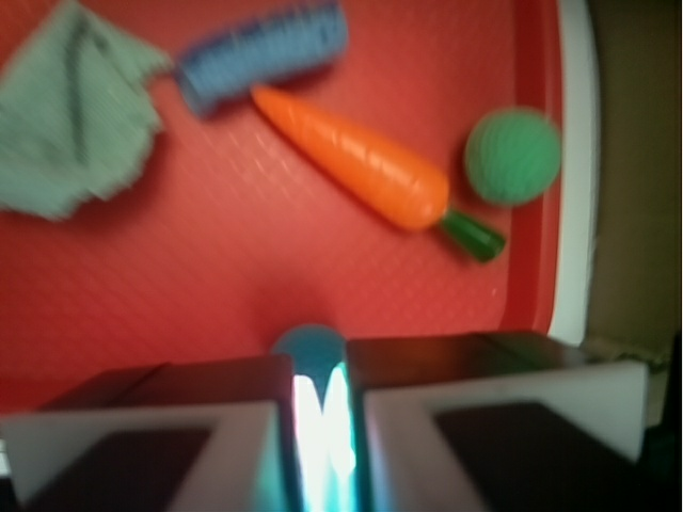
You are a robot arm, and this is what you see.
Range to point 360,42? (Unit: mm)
154 mm.

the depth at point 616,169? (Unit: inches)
Point 616,169 sits about 6.8 in away.

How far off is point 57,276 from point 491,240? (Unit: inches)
Around 7.6 in, point to point.

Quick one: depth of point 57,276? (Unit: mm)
Its depth is about 153 mm.

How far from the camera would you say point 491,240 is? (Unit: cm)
I'd estimate 15.0 cm.

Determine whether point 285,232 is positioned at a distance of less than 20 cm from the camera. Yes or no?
Yes.

